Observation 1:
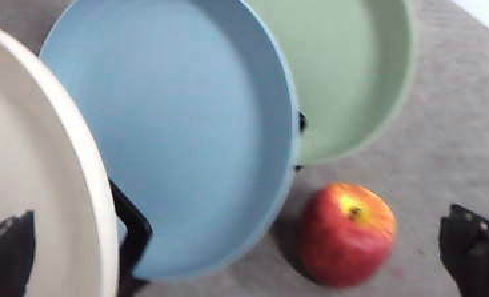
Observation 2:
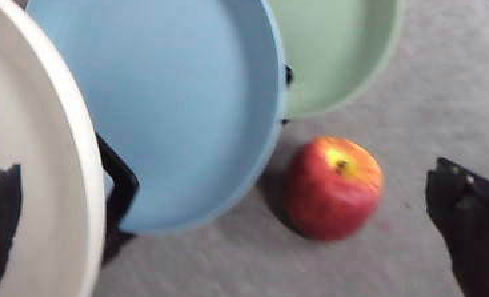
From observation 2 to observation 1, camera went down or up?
Up.
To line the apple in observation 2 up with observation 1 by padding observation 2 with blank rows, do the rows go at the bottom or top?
Top.
